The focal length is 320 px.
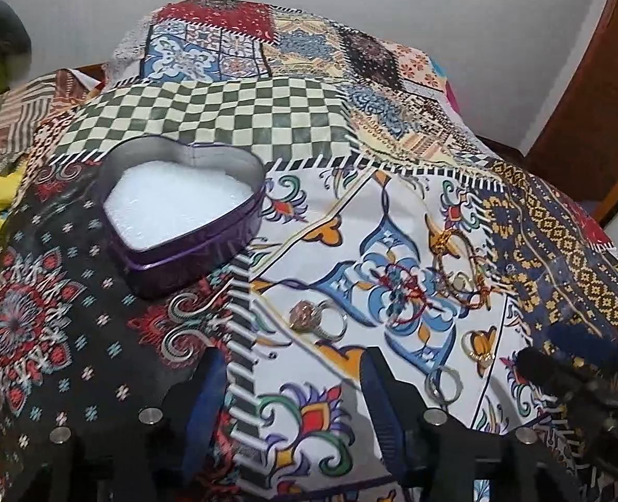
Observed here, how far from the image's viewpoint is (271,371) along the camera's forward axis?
0.433ft

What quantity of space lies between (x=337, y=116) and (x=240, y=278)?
156 mm

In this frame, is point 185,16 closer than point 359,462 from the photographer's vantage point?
No

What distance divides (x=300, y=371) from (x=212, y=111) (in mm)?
217

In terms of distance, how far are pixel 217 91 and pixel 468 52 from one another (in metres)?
1.728

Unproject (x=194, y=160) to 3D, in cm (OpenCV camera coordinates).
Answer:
(-7.2, -5.9, 19.0)

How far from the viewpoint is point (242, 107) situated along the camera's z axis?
0.242 m

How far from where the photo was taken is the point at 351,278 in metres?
0.182

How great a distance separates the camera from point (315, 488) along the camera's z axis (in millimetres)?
99

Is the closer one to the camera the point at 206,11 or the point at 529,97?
the point at 206,11

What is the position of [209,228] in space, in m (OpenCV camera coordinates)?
(-0.046, -0.011, 0.144)

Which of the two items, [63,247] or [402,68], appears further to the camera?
[402,68]

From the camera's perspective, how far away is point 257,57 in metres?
0.504

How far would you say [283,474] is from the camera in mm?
100

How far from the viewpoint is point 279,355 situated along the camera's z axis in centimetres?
13.9

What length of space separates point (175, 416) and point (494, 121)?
231.5 cm

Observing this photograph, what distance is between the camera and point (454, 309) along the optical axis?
0.614 feet

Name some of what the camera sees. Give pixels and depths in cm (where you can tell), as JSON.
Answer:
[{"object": "wooden door", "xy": [616, 85]}, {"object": "purple heart-shaped tin", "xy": [183, 212], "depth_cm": 16.0}, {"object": "silver ring", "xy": [444, 386]}, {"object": "gold ring", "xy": [477, 348]}, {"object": "stone ring", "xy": [318, 317]}]
